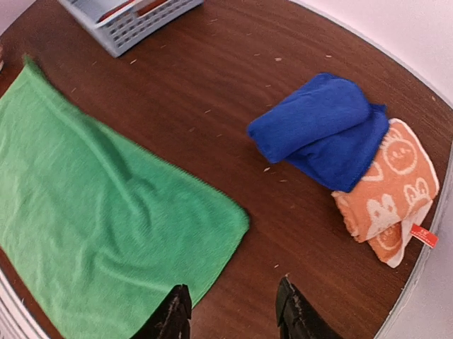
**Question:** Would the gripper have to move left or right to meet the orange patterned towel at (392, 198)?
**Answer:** right

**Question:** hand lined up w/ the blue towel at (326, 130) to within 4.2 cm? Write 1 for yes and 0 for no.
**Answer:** 0

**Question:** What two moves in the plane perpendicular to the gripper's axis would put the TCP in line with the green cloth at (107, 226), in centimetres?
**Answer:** left: 15.2 / down: 8.4

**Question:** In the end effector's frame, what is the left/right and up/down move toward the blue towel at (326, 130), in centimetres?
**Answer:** right: 10.2 / up: 2.7

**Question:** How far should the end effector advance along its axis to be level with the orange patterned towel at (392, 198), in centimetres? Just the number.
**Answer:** 13.2

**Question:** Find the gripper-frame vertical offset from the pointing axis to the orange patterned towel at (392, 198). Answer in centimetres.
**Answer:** down: 3.5

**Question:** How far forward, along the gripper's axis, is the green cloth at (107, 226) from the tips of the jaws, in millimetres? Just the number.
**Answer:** 149

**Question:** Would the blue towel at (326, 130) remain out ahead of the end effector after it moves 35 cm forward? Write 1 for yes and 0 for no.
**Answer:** 0

